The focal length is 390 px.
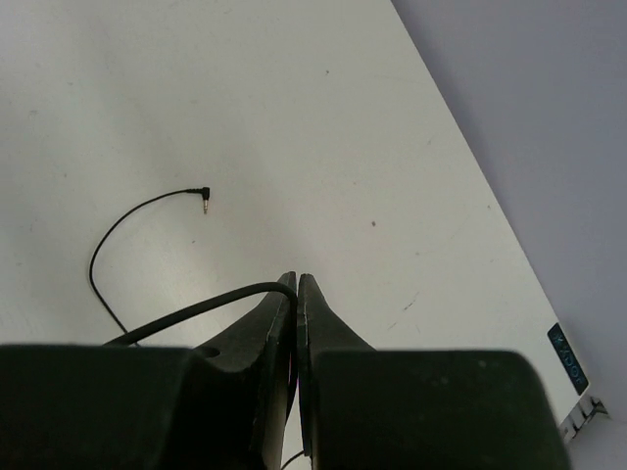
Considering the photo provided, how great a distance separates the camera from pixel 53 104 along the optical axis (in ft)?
1.204

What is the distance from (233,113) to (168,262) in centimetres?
18.5

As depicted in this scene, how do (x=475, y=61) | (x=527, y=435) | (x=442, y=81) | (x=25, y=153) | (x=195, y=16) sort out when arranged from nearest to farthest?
(x=527, y=435), (x=25, y=153), (x=195, y=16), (x=475, y=61), (x=442, y=81)

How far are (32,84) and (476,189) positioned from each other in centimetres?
55.2

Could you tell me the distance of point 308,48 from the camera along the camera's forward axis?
1.621ft

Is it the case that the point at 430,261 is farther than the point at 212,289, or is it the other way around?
the point at 430,261

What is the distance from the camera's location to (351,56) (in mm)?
519

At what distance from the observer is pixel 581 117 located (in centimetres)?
44.7

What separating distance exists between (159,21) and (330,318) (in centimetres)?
45.5

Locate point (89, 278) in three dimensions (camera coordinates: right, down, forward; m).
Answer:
(-0.206, 0.035, 0.350)

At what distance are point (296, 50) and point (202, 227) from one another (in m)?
0.263

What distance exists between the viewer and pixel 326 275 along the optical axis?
1.462 feet

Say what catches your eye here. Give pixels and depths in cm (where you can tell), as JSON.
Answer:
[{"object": "thin black cord", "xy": [235, 292]}, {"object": "plug", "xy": [204, 197], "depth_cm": 40.4}]

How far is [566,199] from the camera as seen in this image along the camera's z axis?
1.647 feet

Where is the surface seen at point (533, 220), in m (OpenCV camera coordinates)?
(0.319, -0.029, 0.553)

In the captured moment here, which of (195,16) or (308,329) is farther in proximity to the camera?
(195,16)

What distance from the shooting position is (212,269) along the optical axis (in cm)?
39.7

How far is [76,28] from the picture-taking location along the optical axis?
0.388m
